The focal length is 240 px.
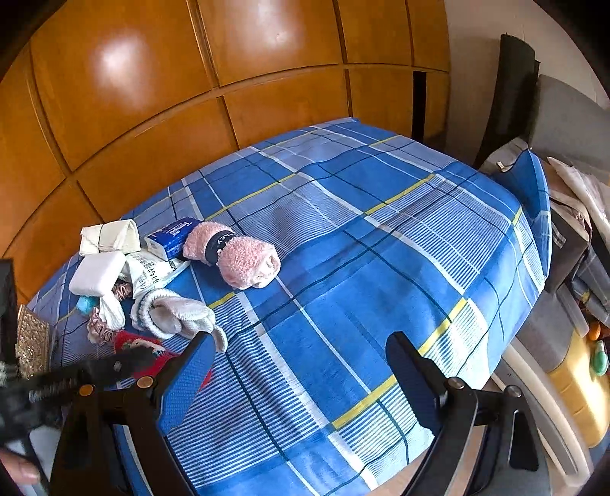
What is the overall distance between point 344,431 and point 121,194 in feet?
1.938

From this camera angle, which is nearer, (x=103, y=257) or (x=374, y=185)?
(x=103, y=257)

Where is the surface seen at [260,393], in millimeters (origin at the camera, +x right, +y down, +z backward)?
(-30, 98, -158)

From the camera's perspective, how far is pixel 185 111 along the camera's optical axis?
1.266 feet

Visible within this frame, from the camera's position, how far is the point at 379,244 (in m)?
0.239

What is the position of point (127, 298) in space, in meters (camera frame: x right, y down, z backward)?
(-0.231, 0.044, -0.249)

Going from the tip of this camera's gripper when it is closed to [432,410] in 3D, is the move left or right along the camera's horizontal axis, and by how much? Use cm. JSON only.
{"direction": "right", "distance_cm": 4.4}

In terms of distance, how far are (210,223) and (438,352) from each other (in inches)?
10.48

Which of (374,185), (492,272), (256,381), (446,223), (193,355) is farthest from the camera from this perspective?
(374,185)

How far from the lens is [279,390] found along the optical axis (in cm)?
15.9

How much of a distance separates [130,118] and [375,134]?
1.784 ft

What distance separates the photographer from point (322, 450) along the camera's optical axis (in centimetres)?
12.5

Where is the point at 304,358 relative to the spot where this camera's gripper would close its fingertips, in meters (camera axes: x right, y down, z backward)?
(0.002, 0.036, -0.045)

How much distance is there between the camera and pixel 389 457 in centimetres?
11.6

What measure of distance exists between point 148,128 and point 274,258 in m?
0.440

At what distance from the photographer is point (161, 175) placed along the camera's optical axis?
44.3cm

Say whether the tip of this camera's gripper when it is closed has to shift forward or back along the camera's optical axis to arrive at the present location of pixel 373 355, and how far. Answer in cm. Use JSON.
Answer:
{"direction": "forward", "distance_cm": 3.7}

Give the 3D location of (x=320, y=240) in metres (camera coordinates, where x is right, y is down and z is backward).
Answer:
(0.023, -0.028, -0.257)

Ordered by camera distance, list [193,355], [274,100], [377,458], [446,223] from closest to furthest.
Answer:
[193,355] → [377,458] → [446,223] → [274,100]

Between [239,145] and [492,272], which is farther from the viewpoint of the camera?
[239,145]

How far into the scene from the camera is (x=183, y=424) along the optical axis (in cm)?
14.3

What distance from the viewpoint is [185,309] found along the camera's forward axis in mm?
166

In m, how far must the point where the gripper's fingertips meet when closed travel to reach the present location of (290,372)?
0.060

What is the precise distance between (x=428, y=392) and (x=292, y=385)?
0.387ft

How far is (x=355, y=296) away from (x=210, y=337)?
134 mm

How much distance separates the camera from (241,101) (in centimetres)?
44.1

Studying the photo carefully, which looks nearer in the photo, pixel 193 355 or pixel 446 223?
pixel 193 355
